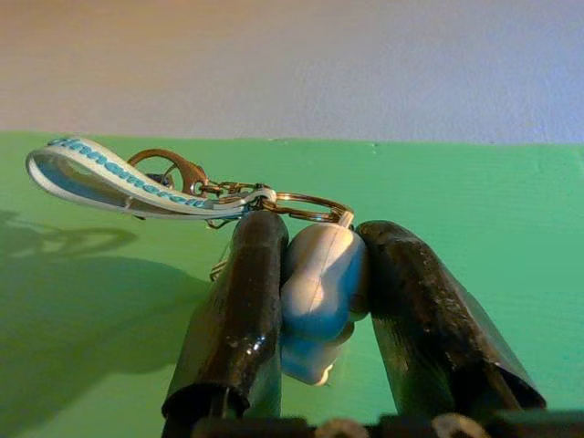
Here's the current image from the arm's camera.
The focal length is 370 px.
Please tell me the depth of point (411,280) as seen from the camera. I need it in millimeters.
Around 68 millimeters.
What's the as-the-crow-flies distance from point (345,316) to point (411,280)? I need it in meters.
That's roughly 0.018 meters.
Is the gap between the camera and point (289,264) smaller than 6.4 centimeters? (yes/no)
No.
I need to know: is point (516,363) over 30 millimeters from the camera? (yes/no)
Yes.
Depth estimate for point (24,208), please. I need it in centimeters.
22.1 centimeters.
